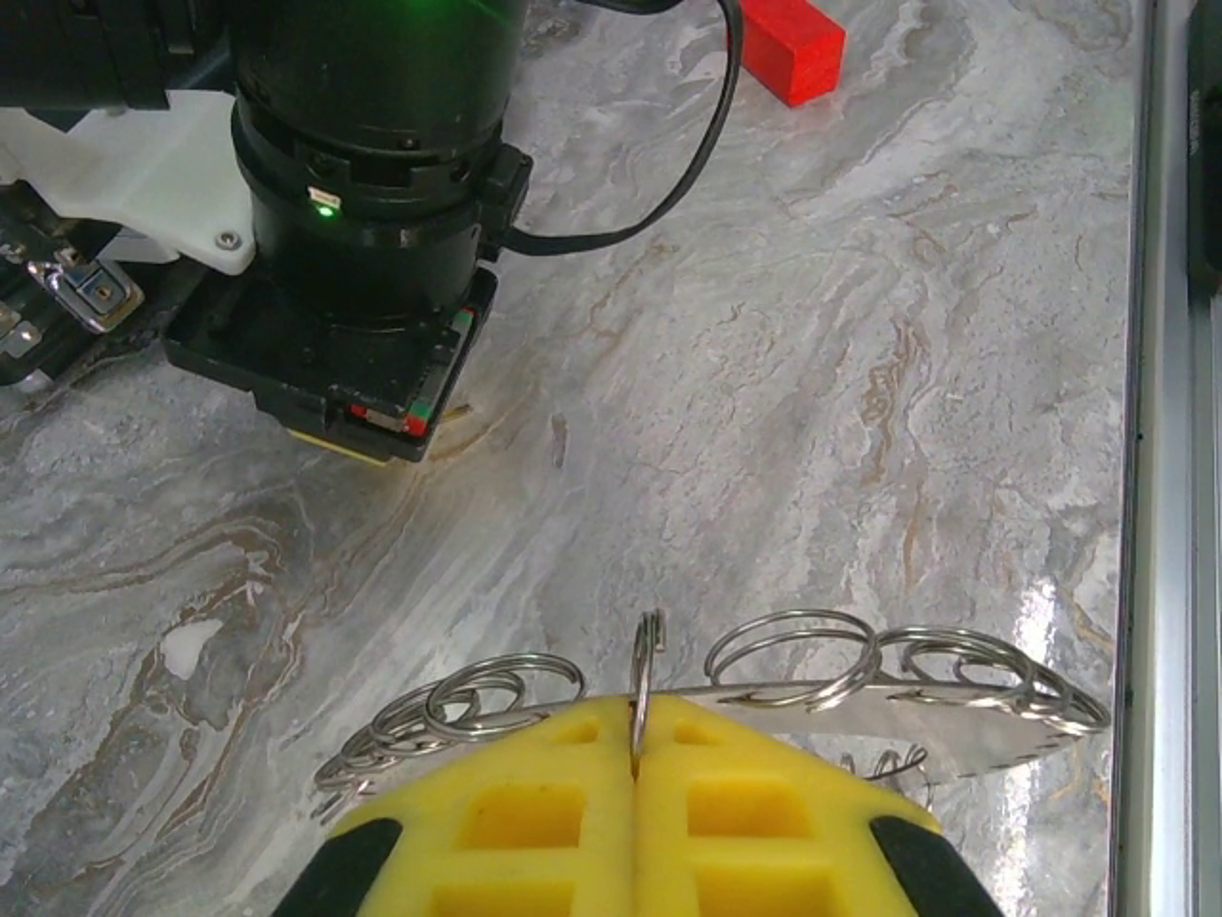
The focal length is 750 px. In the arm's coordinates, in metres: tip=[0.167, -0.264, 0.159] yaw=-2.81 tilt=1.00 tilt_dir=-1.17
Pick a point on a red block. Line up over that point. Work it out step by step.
Red block: at (789, 42)
Spot straight below the gripper: (681, 844)
Gap right in the image ~ 0.064 m
Gap up in the image ~ 0.331 m
Image right, in the arm's axes = (cos(yaw), sin(yaw)) = (cos(-2.81), sin(-2.81)) = (-0.946, -0.326)
Image up, in the arm's axes = (-sin(yaw), cos(yaw)) = (0.326, -0.946)
Move = gap right * image right + gap up * image up = 0.064 * (-0.946, -0.326) + 0.331 * (0.326, -0.946) = (0.047, -0.334) m
Target = tip + move = (0.167, -0.264) + (0.047, -0.334) = (0.214, -0.598) m
Length of the move = sqrt(0.047**2 + (-0.334)**2) = 0.337 m
Lined up to begin with (within 0.02 m)? 0.337 >= 0.02, so no
